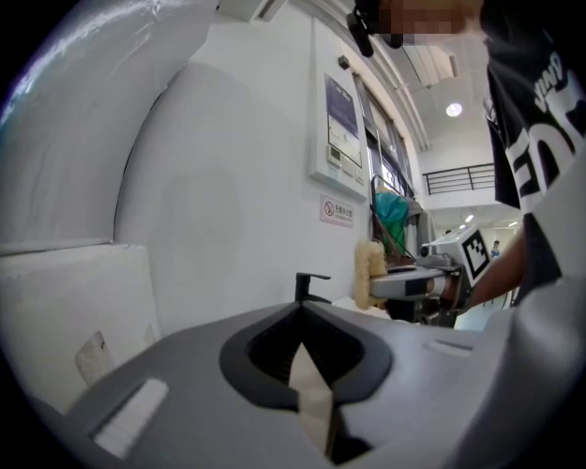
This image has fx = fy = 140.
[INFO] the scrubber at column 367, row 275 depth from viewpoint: 0.151 m
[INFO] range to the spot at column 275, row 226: 0.456 m
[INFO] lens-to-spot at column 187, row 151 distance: 0.295 m
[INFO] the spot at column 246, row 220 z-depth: 0.400 m
